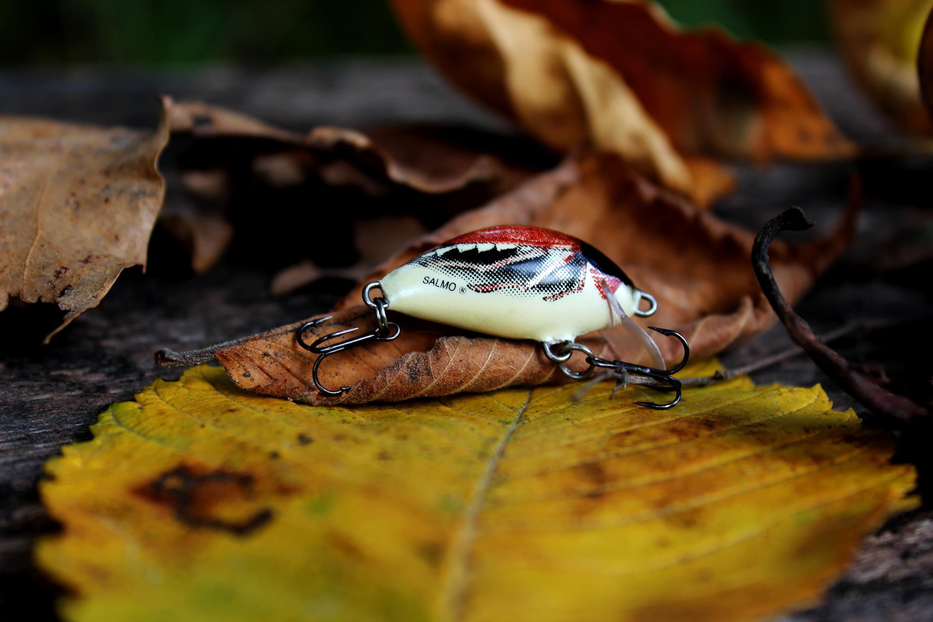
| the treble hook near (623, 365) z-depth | 143 millimeters |
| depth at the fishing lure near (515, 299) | 142 millimeters |
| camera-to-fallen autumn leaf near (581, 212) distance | 172 millimeters |
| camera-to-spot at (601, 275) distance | 146 millimeters |
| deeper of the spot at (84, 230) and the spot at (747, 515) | The spot at (84, 230) |
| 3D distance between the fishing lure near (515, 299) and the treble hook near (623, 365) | 17 millimeters |
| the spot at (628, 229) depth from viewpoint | 173 millimeters |
